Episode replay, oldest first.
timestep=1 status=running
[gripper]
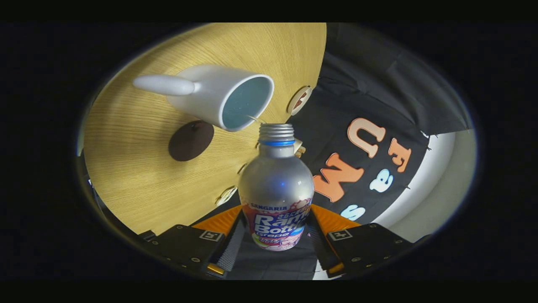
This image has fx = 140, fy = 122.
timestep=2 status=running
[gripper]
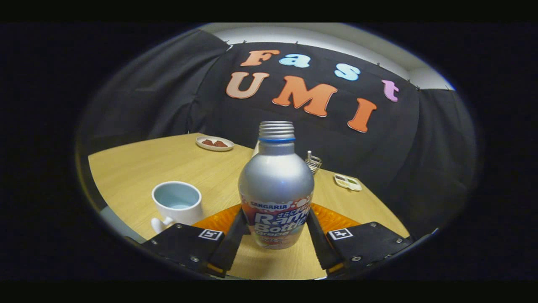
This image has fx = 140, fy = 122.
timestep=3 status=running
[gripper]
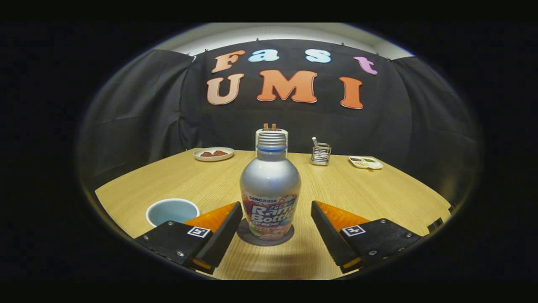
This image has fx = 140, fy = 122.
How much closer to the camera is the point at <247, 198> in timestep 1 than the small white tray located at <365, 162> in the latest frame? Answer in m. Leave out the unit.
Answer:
0.486
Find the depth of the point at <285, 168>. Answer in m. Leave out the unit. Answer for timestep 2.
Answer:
0.099
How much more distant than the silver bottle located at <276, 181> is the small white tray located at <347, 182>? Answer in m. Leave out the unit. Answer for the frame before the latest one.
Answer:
0.567
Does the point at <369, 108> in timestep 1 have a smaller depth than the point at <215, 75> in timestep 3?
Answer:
yep
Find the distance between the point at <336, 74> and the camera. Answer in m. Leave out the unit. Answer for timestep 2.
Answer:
0.710
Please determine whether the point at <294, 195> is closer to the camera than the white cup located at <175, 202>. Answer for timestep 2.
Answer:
yep
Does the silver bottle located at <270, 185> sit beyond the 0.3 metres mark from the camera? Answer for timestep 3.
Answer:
nope
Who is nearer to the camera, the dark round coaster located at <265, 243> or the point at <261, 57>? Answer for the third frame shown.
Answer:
dark round coaster located at <265, 243>
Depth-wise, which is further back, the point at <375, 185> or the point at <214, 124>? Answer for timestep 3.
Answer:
point at <214, 124>
